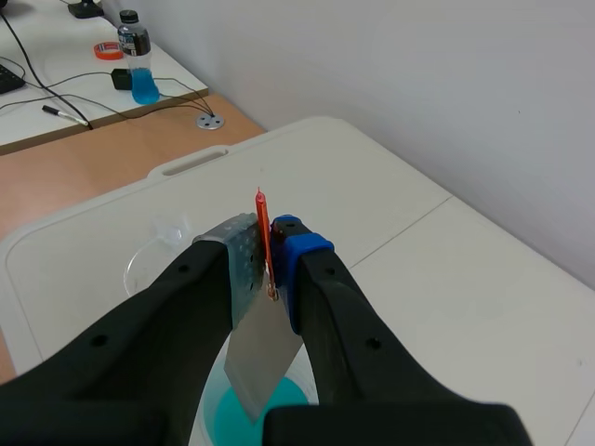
> Can you tell how far point (97, 49) is from the camera in centimetres?
114.1 cm
> How far is point (532, 103) from point (520, 112) in centimetres?
1.9 cm
> what depth is point (532, 103) at
[centimetres]
47.8 cm
